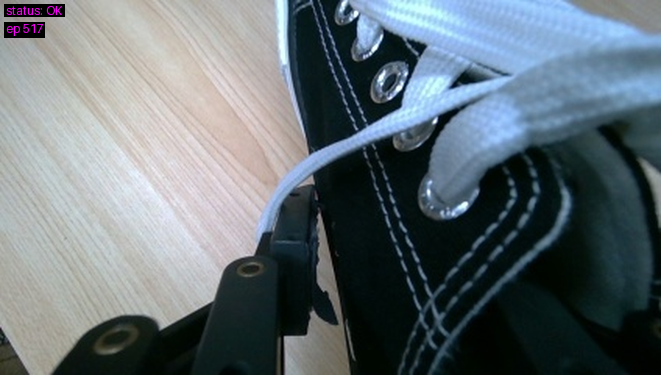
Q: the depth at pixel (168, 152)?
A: 0.145m
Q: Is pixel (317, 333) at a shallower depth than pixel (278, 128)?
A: yep
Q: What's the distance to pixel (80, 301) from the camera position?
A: 0.136m
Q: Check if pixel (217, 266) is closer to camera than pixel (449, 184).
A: nope
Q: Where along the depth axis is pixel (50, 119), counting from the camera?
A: 0.156m
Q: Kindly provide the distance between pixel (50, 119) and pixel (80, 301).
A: 0.084m
